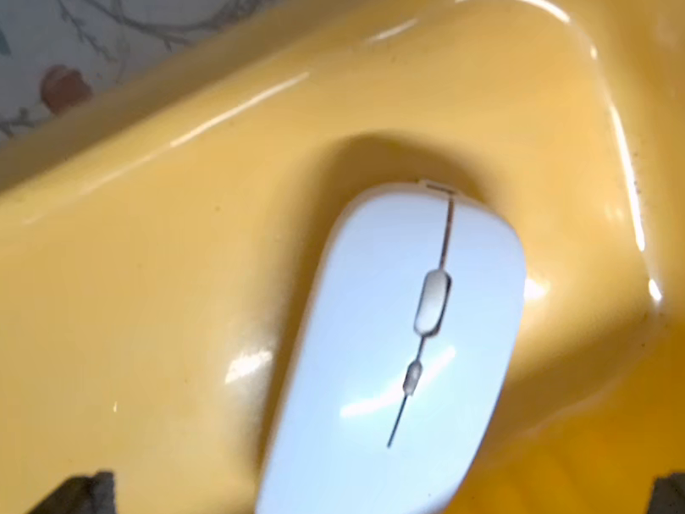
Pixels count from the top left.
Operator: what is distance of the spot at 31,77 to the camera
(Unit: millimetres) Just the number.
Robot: 133
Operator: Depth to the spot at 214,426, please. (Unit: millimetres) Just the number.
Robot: 171
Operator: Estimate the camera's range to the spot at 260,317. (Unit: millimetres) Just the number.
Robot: 157
